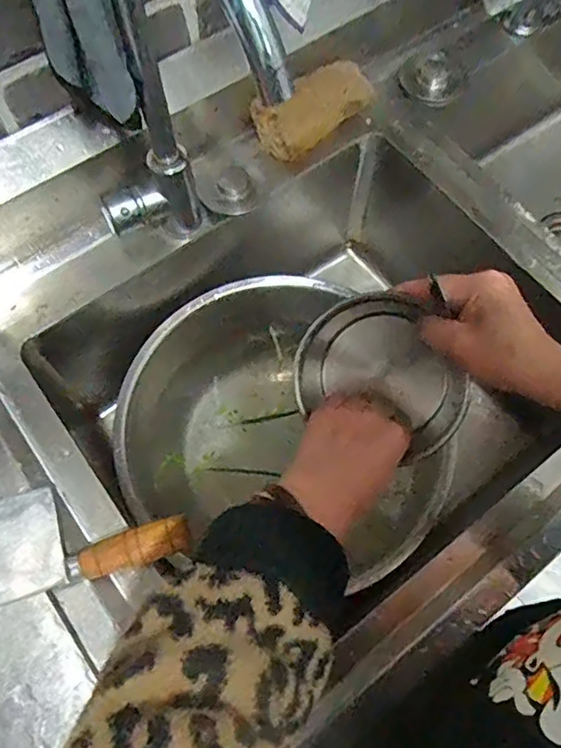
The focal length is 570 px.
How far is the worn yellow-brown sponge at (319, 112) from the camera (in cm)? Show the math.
Opposite edges: (257, 138), (370, 83)
True span ≈ 14.7 cm
Span in pixels = √((370 - 257)² + (138 - 83)²) = 126 px
Distance = focal length · true span / span in pixels = 570 · 14.7 / 126 = 66.5 cm
